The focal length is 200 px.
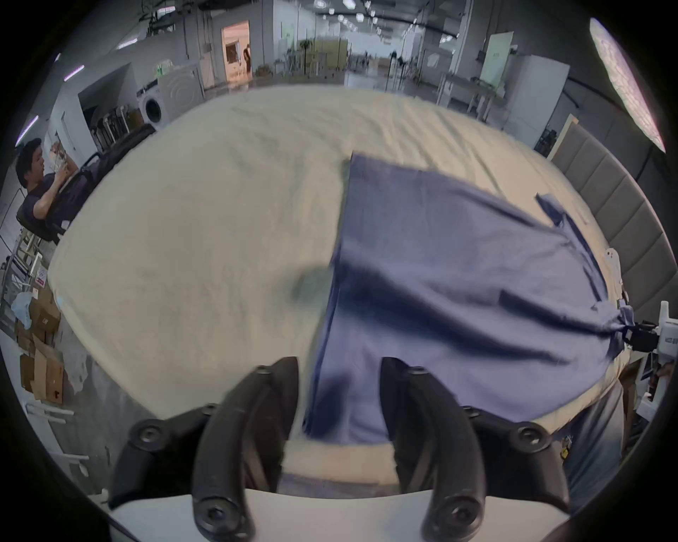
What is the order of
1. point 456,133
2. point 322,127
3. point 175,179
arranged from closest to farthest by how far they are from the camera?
point 175,179, point 322,127, point 456,133

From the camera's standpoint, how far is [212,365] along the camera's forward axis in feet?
0.446

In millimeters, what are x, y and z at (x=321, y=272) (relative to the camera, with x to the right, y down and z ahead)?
(-16, 0, 181)

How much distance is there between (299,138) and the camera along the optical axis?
307 millimetres

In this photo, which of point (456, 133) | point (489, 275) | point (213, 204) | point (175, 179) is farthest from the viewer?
point (456, 133)

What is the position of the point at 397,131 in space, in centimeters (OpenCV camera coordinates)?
(12.7, -30.7, 35.7)

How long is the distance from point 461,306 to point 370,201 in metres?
0.152

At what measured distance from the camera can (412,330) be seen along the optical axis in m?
0.162

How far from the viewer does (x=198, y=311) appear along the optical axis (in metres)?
0.155

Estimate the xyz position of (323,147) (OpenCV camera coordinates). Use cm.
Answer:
(-2.5, -20.6, 29.1)

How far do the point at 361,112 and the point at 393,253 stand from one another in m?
0.452

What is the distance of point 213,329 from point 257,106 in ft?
2.178

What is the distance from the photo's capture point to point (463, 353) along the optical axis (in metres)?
0.153

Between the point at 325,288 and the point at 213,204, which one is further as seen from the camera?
the point at 213,204

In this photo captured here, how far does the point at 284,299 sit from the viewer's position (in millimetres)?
167

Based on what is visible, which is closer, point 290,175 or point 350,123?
point 290,175

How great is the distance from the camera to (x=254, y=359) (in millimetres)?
142

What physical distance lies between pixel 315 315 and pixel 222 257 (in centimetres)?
11.3

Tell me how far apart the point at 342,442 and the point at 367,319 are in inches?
4.07

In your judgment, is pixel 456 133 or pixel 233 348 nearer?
pixel 233 348

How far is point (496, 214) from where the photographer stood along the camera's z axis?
239 mm

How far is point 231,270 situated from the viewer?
0.581 ft

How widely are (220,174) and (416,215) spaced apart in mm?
287
